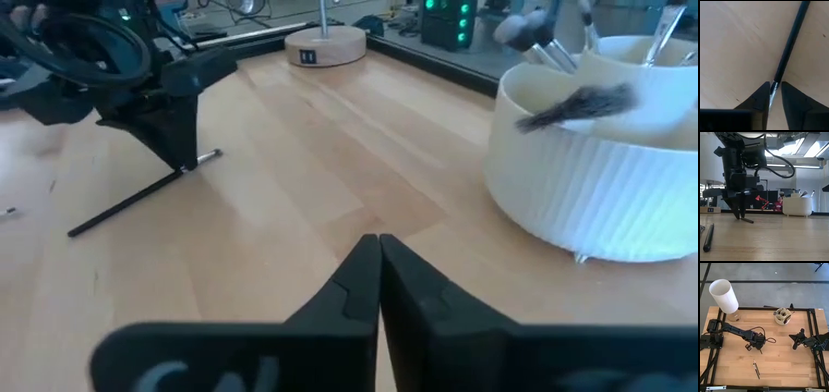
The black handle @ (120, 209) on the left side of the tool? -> yes
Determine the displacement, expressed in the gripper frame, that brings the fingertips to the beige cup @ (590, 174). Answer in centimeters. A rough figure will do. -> 10 to the right / 1 up / 6 forward
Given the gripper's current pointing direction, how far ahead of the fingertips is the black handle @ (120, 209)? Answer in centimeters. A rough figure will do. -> 13
